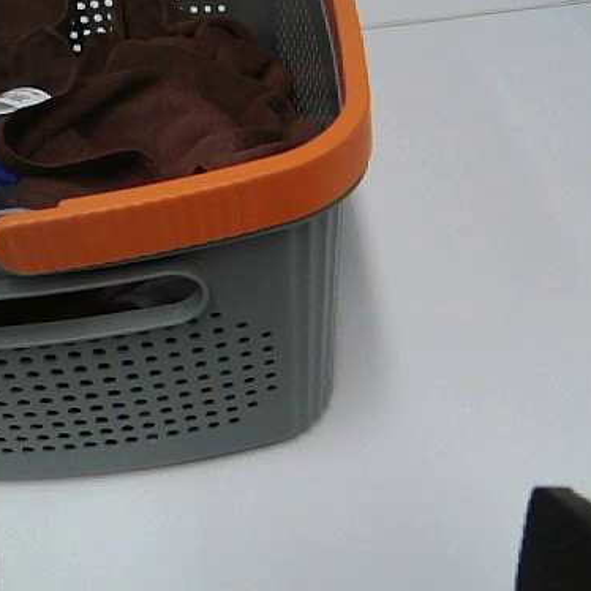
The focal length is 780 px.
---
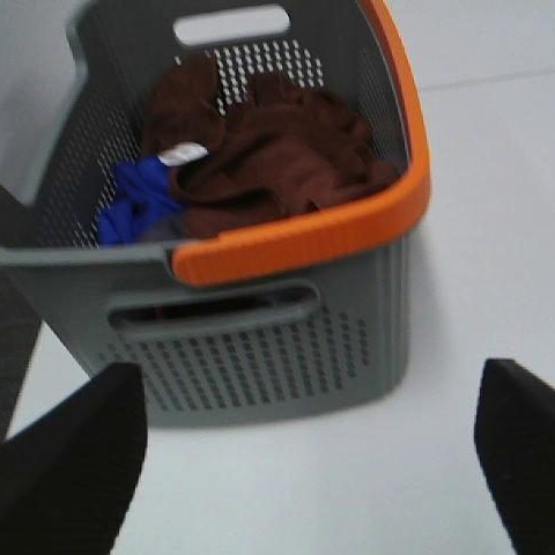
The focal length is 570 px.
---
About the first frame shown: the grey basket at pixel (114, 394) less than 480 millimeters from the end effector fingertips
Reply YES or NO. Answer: YES
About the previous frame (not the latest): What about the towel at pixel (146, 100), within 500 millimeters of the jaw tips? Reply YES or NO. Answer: YES
